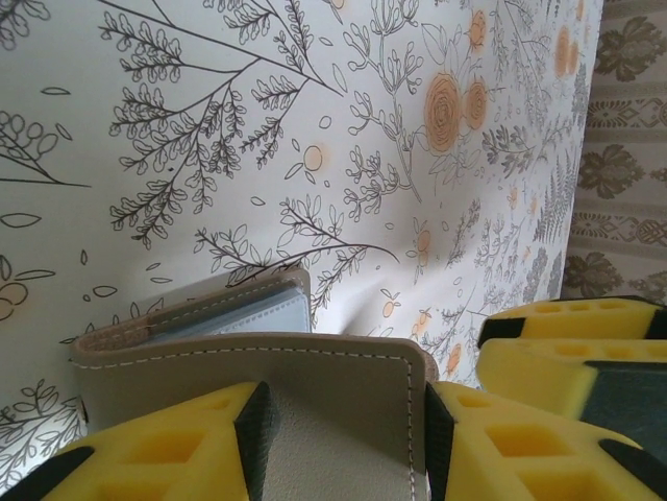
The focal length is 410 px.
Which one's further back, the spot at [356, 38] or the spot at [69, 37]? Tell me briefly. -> Probably the spot at [356, 38].
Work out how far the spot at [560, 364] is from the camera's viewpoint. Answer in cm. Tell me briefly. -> About 11.8 centimeters from the camera.
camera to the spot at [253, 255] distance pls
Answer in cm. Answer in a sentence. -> The camera is 13.1 centimeters from the spot at [253, 255].
